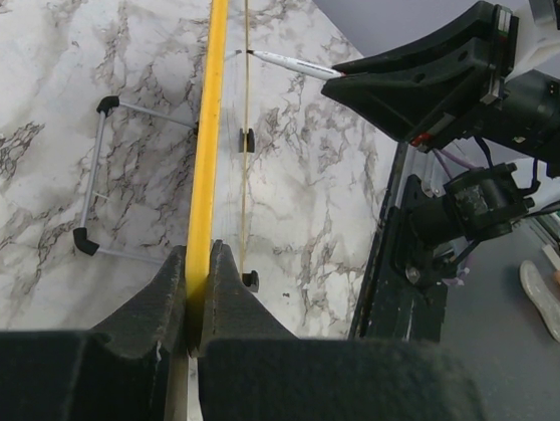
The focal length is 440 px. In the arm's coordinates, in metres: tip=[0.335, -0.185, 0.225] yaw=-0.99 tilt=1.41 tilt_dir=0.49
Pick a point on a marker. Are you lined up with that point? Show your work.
Marker: at (289, 64)
Spot straight below the gripper: (53, 352)
Gap right in the picture ≈ 0.119 m
Gap up in the picture ≈ 0.220 m
Picture right, in the arm's axes = (cos(yaw), sin(yaw)) = (cos(-0.99), sin(-0.99)) = (0.549, -0.836)
Picture up, in the arm's axes = (-sin(yaw), cos(yaw)) = (0.836, 0.549)
Move = gap right × picture right + gap up × picture up = 0.119 × (0.549, -0.836) + 0.220 × (0.836, 0.549) = (0.249, 0.021) m
Goal = tip + move = (0.335, -0.185) + (0.249, 0.021) = (0.584, -0.164) m
Distance to move = √(0.249² + 0.021²) = 0.250 m
Lined up (within 0.02 m)? 0.250 ≥ 0.02, so no
